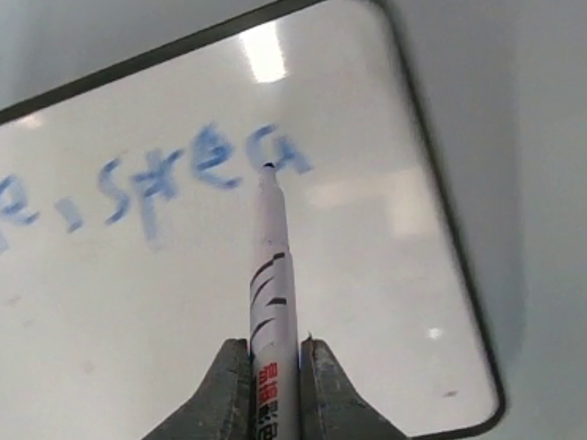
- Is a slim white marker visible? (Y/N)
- Y
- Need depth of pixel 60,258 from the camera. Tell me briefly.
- Estimated at 29.4 cm.
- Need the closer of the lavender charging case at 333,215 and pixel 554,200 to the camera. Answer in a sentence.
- I can't see the lavender charging case here.
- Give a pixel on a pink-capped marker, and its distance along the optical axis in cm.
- I don't see a pink-capped marker.
